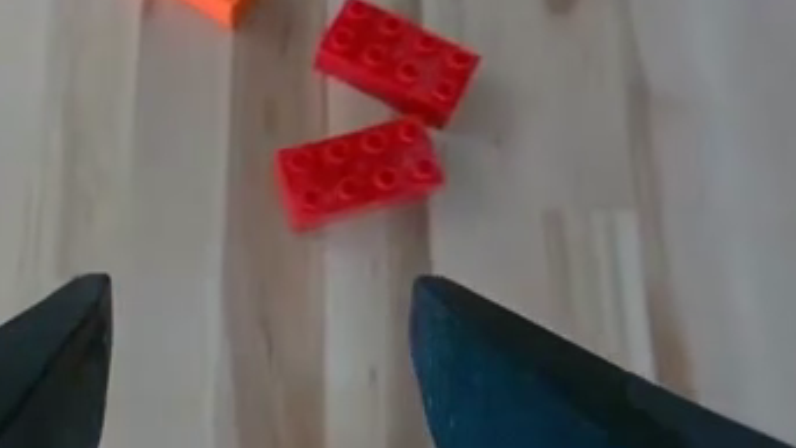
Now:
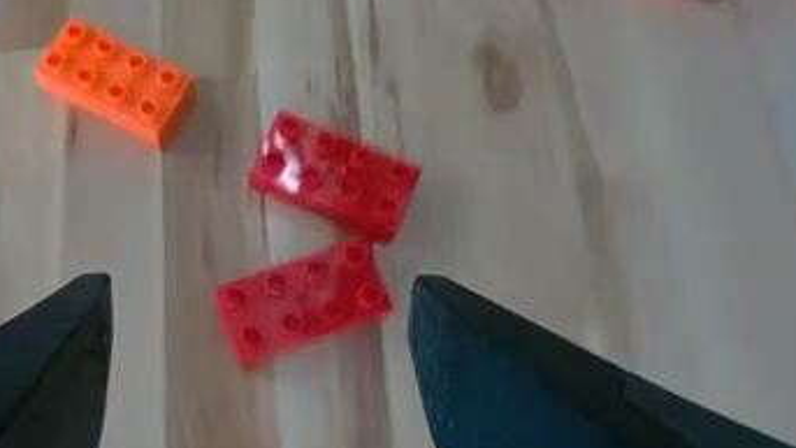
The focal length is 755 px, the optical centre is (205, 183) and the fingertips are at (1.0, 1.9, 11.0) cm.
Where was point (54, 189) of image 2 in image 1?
[129, 55]
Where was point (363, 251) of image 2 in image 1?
[418, 130]
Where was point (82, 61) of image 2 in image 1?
out of view
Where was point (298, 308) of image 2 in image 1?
[354, 177]
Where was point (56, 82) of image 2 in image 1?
out of view
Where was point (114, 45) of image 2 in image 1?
out of view
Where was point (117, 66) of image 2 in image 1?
out of view
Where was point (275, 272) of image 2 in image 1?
[334, 143]
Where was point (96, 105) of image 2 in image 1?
out of view
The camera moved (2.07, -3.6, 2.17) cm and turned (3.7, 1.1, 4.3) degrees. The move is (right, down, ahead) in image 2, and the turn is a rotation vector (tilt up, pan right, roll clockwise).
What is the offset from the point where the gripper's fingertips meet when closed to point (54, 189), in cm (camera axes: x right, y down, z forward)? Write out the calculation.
In image 1: (129, 55)
Lens distortion: small
Without the rotation = (129, 55) rotated by (-3.7, -1.1, -4.3) degrees = (108, 111)
Disparity in y = 111 - 189 = -78 px
Pixels from centre = 111 - 183 = -72 px
Depth = (focal length × move down - pixels from centre × move ahead) / disparity = (755 × (-3.6) - (-72) × 2.17) / (-78) = (-2718 - (-156.24)) / (-78) = -2561.76 / (-78) = 32.8 cm
Right of the camera = (x - centre x) × depth / focal length = (54 - 205) × 32.8 / 755 = -6.6 cm
Down from the camera = (y - centre y) × depth / focal length = (189 - 183) × 32.8 / 755 = 0.3 cm
From the fingertips = (right, down, depth) - fingertips = (-6.6, 0.3, 32.8) - (1.0, 1.9, 11.0) = (-7.6, -1.6, 21.8) cm
Would closing now pinch that exact spot? no
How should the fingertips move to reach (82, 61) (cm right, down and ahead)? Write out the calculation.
In image 1: out of view, so can't triangulate
Depth ≈ 33.0 cm
Right of the camera = (x - centre x) × depth / focal length = (82 - 205) × 33.0 / 755 = -5.4 cm
Down from the camera = (y - centre y) × depth / focal length = (61 - 183) × 33.0 / 755 = -5.3 cm
From the fingertips = (right, down, depth) - fingertips = (-5.4, -5.3, 33.0) - (1.0, 1.9, 11.0) = (-6.4, -7.2, 22.0) cm
Would closing now pinch that exact spot? no
